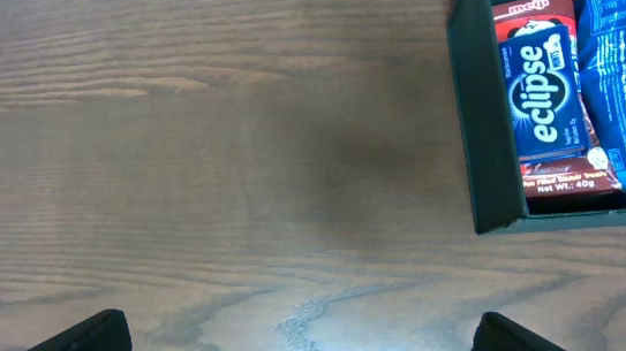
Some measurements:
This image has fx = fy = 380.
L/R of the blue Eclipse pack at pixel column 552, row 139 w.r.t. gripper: right
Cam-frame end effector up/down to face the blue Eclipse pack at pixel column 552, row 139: up
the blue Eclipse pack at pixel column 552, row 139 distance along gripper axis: 5 inches
